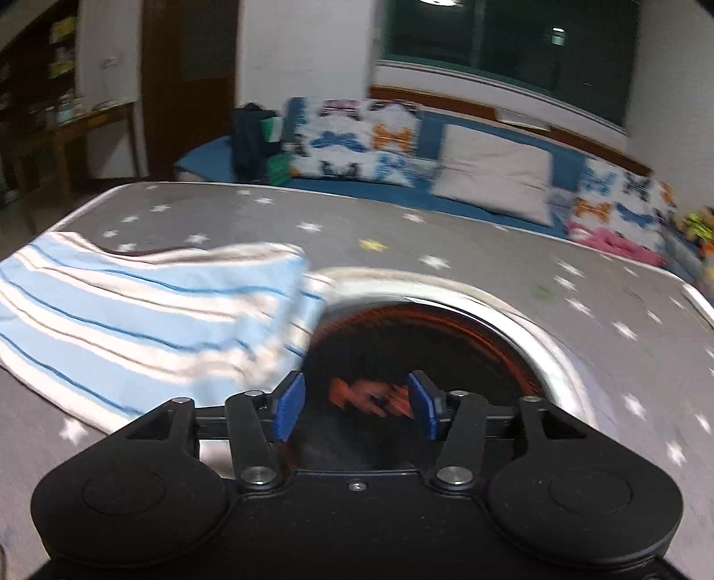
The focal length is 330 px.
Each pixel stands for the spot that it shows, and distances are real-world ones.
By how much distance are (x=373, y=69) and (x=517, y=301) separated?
2.173 metres

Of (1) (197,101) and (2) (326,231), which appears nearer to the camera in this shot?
(2) (326,231)

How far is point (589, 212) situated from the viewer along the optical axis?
1546mm

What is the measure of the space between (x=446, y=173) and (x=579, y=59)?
79.21 inches

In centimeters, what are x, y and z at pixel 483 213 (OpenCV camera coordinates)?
(57.6, -41.4, 147.7)

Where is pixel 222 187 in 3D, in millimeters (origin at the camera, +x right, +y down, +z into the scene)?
(-265, -214, 566)

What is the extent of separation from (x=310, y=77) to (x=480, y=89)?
129.8 centimetres

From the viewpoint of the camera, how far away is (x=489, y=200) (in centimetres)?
152.4

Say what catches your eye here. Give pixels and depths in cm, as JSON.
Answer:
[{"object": "grey star-patterned bed cover", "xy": [446, 237], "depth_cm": 45.8}]

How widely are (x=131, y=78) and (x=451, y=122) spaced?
265.5 centimetres

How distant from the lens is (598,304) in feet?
1.202

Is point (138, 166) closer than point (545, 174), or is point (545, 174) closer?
point (545, 174)

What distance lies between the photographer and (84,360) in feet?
0.710

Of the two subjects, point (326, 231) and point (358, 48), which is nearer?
point (326, 231)

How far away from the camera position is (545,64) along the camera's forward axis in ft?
6.417

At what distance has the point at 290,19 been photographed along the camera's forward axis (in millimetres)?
1506

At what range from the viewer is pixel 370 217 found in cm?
48.9

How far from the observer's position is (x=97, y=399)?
192 mm
